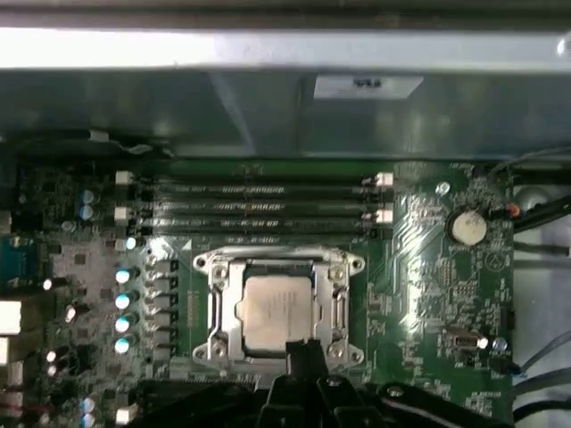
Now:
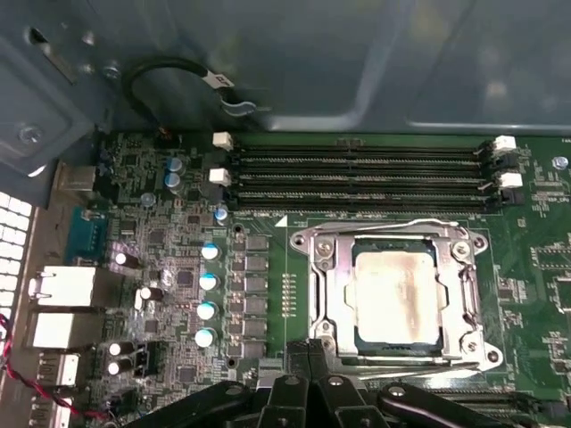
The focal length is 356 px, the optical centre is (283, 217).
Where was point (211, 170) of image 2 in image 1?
[116, 208]
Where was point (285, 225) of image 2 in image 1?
[189, 248]
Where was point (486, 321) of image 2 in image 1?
[355, 329]
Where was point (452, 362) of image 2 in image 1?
hidden
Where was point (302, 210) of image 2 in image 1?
[205, 235]
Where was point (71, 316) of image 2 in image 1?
[6, 339]
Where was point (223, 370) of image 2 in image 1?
[142, 365]
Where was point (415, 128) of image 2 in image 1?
[310, 157]
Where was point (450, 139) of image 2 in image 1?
[343, 166]
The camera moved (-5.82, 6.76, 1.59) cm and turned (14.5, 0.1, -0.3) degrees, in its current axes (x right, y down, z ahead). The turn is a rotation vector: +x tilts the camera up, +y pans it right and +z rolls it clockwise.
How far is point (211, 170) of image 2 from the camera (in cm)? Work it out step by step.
Same point in image 1: (116, 208)
Lens distortion: small
With the camera's turn undone = (116, 208) rotated by (-14.5, -0.1, 0.3) degrees = (111, 299)
Shift in y = 299 − 170 = 129 px
Pixels from centre = 299 − 217 = 82 px
Depth = (focal length × move down − pixels from centre × move ahead) ÷ shift = (356 × 6.76 − 82 × 1.59) ÷ 129 = (2406.56 − 130.38) ÷ 129 = 2276.18 ÷ 129 = 17.6 cm
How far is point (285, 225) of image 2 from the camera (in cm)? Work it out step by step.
Same point in image 1: (189, 248)
Lens distortion: small
With the camera's turn undone = (189, 248) rotated by (-14.5, -0.1, 0.3) degrees = (183, 342)
Shift in y = 342 − 225 = 117 px
Pixels from centre = 342 − 217 = 125 px
Depth = (focal length × move down − pixels from centre × move ahead) ÷ shift = (356 × 6.76 − 125 × 1.59) ÷ 117 = (2406.56 − 198.75) ÷ 117 = 2207.81 ÷ 117 = 18.9 cm
